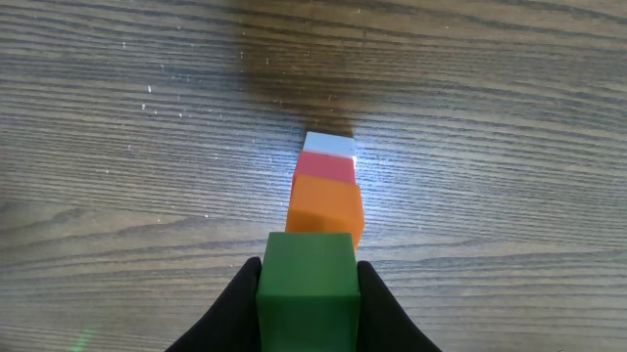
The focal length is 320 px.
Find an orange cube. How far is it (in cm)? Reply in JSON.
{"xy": [326, 207], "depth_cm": 11.4}
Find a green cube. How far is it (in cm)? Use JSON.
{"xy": [308, 284], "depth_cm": 8.1}
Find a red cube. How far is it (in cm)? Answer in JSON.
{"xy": [326, 169], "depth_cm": 13.4}
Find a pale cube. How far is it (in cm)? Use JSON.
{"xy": [330, 146], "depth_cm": 16.1}
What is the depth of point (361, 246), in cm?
20.5
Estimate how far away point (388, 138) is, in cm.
17.3
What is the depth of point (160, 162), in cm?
18.8
